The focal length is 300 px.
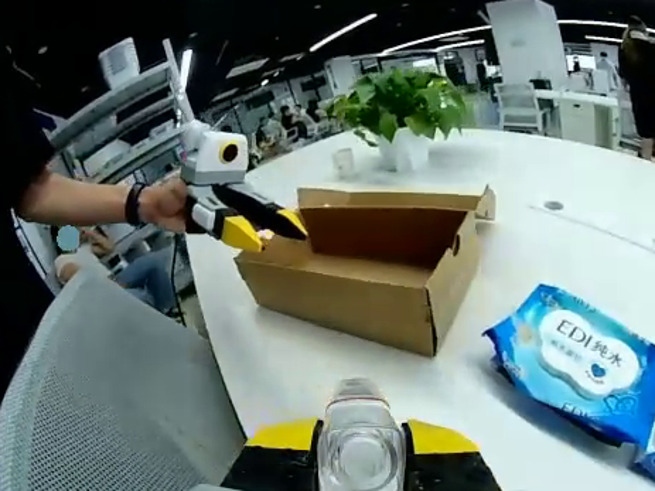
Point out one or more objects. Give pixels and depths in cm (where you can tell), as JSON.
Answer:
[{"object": "cardboard shoe box", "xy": [360, 272]}, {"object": "blue wipes pack", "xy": [576, 357], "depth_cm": 17.2}, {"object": "white pump bottle", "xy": [361, 447], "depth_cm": 7.3}, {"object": "white table", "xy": [572, 237], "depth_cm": 34.8}]

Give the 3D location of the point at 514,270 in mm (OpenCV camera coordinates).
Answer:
(242, 28, 336)

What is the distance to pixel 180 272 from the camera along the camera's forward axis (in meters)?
2.42

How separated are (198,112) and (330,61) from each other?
9.659 ft

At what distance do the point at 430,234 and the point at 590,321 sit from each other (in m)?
0.23

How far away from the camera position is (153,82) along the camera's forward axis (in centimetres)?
196.1

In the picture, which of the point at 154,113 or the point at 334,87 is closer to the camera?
the point at 154,113

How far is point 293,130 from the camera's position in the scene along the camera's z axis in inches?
239.22

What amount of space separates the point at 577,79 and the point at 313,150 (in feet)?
15.82

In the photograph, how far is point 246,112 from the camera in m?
5.88

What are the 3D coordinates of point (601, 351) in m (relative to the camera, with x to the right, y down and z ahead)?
(0.232, 0.083, 0.162)

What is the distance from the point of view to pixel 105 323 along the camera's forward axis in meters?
0.28

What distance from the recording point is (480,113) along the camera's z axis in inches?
156.52

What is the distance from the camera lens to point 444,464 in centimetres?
6.1

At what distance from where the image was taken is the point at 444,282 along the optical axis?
0.863 ft

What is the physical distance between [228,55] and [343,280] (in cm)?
562.3

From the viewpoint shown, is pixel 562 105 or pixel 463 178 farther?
pixel 562 105

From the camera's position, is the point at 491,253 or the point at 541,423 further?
the point at 491,253
